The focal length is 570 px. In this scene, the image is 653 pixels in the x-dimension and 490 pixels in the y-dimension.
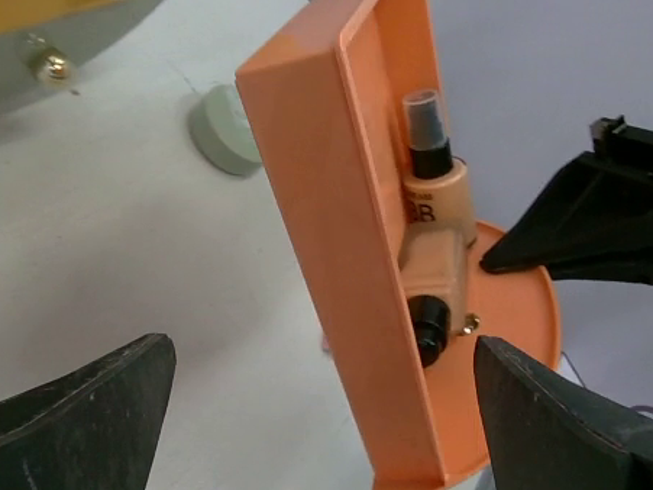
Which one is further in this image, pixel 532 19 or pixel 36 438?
pixel 532 19

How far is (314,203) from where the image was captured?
0.16 metres

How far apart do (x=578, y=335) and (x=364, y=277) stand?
0.71 meters

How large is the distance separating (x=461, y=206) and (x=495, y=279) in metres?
0.04

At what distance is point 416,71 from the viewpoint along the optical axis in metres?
0.30

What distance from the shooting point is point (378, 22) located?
0.30m

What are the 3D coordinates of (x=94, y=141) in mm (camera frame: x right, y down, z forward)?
(-165, -73, 415)

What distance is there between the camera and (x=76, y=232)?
1.227 feet

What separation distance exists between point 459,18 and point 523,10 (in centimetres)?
7.6

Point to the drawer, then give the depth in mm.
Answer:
(339, 251), 168 mm

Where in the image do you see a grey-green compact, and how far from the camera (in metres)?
(225, 128), 0.476 metres

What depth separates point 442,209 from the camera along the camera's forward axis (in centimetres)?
30.6

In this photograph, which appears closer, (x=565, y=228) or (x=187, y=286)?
(x=565, y=228)

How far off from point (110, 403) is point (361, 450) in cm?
38.5

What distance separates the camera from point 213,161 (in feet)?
1.59

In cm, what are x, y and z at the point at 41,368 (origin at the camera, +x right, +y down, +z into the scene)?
(-16.2, 7.1, 32.1)

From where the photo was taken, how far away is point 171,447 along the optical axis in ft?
1.16

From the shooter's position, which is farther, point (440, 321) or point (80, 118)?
point (80, 118)

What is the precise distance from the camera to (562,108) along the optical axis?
27.07 inches
